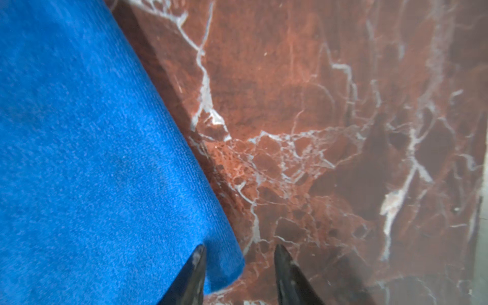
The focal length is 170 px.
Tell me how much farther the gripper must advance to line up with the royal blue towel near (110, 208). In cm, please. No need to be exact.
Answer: 1 cm
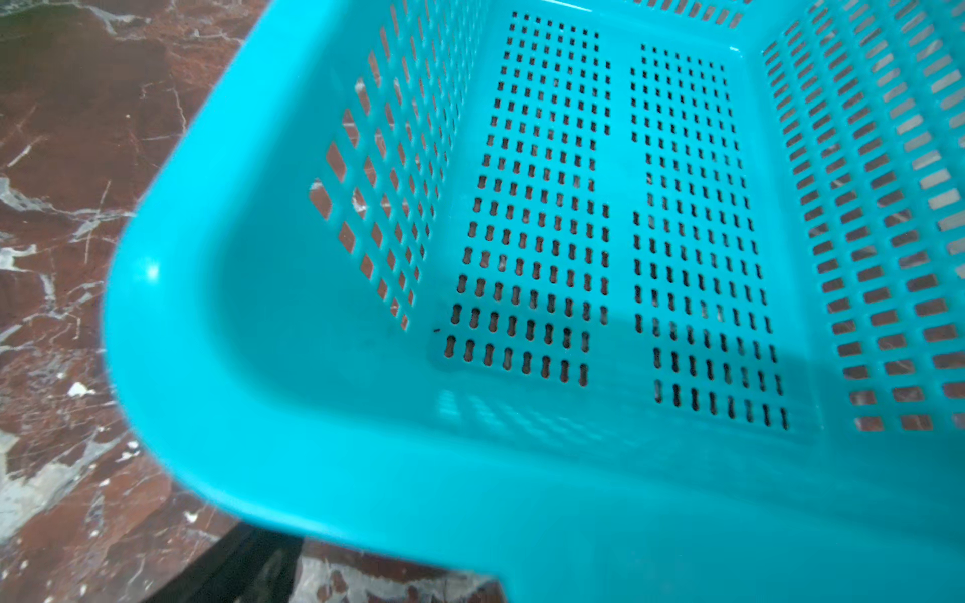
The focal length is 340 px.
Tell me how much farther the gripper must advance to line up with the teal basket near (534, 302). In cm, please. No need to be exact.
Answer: 8 cm
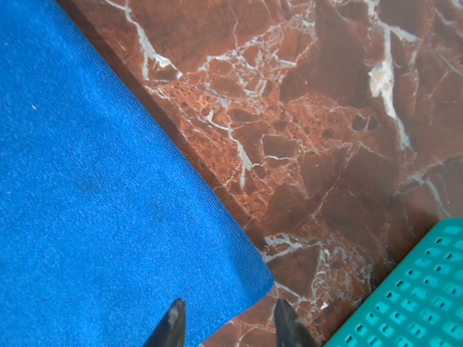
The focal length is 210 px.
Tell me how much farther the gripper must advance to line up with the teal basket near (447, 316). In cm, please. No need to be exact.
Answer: 1 cm
